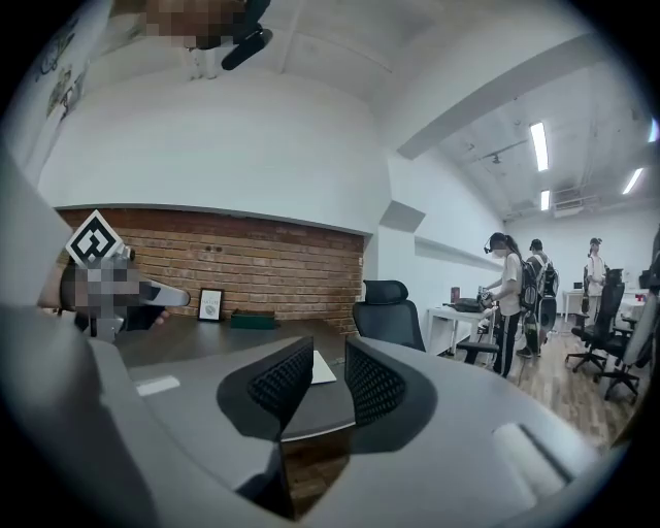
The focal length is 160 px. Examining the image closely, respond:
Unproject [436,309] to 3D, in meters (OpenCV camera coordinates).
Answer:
(1.233, 0.547, 1.477)

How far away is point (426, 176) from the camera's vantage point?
151.8 cm

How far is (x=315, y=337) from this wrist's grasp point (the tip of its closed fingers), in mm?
733

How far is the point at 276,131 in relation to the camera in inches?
36.01

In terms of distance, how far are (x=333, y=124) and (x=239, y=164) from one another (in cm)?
90.5

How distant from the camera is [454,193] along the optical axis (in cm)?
178.9

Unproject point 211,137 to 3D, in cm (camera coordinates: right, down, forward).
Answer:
(-78.4, -84.6, 73.9)

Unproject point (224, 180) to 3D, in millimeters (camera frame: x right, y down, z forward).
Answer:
(-622, -488, 777)

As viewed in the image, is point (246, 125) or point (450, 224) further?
point (450, 224)

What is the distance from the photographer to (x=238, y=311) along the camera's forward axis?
0.83m

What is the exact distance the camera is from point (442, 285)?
1.73 metres

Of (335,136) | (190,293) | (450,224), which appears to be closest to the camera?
(190,293)

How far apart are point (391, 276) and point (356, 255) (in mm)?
325

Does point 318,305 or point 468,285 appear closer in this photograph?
point 318,305

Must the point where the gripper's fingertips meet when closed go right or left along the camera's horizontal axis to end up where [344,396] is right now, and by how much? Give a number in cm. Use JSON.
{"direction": "right", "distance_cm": 5.7}

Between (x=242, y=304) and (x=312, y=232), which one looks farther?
(x=312, y=232)

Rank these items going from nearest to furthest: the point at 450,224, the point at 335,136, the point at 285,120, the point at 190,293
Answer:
the point at 190,293 → the point at 285,120 → the point at 335,136 → the point at 450,224

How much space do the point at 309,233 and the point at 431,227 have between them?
127.9 centimetres

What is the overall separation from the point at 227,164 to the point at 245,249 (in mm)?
564

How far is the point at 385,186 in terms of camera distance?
3.373 feet

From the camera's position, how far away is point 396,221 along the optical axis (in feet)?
3.66

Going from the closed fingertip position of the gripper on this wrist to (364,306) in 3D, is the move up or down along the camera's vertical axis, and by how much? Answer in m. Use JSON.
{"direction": "down", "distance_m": 0.212}

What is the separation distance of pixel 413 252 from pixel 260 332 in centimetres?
127.5

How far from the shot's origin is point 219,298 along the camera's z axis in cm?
82.7

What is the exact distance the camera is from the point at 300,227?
1084mm

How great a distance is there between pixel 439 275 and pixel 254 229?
2.10 metres

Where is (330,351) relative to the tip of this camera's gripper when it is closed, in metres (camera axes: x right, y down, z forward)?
(0.024, 0.337, 0.507)
